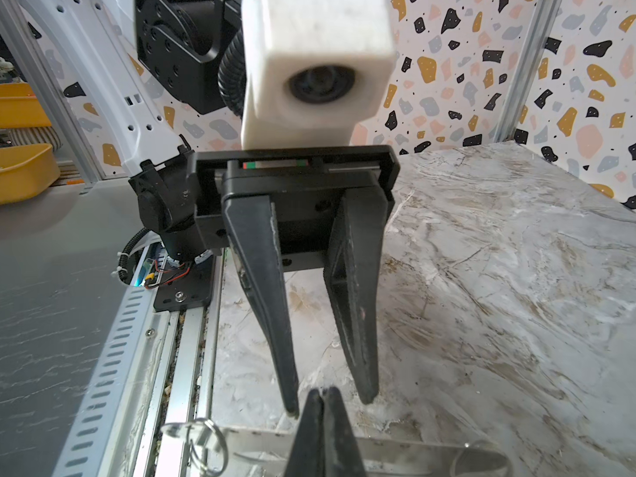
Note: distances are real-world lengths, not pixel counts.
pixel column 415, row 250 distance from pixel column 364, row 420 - 0.248 meters
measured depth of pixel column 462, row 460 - 0.249 meters
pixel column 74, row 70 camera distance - 0.309 meters
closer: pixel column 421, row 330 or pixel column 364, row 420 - pixel column 364, row 420
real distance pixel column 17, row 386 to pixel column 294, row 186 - 0.399 meters
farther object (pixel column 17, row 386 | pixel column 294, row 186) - pixel column 17, row 386
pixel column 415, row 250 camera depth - 0.450 meters
